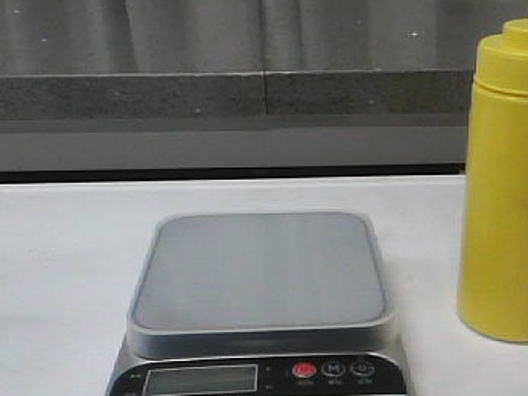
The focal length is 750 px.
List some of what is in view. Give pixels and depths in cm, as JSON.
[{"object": "silver electronic kitchen scale", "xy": [260, 351], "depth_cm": 37.8}]
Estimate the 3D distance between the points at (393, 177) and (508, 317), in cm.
26.0
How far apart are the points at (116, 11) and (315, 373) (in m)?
1.034
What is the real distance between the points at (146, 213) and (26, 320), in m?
0.162
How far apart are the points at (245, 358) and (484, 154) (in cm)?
16.4
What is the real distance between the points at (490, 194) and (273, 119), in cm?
30.4
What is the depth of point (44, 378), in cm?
40.0
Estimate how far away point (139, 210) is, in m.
0.598
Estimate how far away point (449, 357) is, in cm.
41.1
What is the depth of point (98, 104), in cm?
63.2
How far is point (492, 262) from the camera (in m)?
0.412
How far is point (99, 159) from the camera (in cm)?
66.9
